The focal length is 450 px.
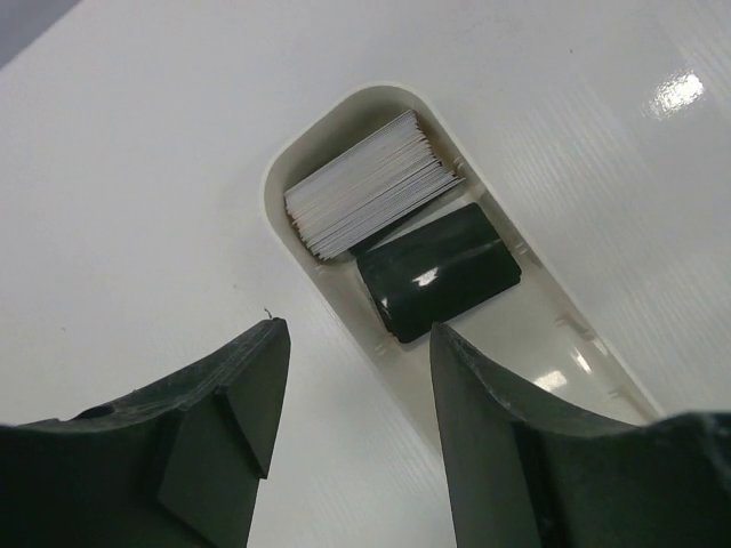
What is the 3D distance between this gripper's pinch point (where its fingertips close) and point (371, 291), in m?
0.142

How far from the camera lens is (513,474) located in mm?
64

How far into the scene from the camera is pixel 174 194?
0.326 meters

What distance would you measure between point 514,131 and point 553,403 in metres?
0.238

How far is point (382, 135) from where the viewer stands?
23.8 cm

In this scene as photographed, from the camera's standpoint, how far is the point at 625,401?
0.274 meters

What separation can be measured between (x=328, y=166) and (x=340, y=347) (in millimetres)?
127

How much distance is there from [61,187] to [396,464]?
0.328 metres

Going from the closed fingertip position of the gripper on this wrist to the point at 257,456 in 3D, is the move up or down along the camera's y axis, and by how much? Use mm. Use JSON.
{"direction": "down", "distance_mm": 32}

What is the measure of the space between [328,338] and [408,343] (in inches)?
2.25

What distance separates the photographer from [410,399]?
294mm

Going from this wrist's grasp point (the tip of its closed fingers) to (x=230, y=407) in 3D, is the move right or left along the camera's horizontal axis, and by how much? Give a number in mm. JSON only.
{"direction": "left", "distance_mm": 26}

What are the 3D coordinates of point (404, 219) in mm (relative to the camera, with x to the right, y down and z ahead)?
(22, -38, 289)

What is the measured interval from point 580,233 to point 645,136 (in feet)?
0.225

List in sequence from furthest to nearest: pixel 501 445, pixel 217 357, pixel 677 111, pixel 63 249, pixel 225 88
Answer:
pixel 63 249 → pixel 225 88 → pixel 677 111 → pixel 217 357 → pixel 501 445

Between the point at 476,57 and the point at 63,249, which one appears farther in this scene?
the point at 63,249

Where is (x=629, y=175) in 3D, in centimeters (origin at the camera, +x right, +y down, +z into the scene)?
(15.8, -6.3, 27.0)

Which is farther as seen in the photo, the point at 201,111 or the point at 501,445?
the point at 201,111

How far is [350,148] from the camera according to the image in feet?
0.792

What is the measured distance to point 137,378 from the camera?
0.338m

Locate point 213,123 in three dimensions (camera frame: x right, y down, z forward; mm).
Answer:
(-113, -111, 318)

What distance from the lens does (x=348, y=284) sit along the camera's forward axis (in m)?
0.290

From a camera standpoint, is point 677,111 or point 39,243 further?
point 39,243

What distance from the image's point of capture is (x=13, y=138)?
0.350 m

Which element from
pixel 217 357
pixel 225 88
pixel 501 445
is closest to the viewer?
pixel 501 445

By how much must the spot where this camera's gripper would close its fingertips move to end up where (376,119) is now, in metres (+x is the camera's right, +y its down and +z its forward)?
(0.008, -0.102, 0.091)

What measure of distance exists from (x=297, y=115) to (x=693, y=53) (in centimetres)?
24.6
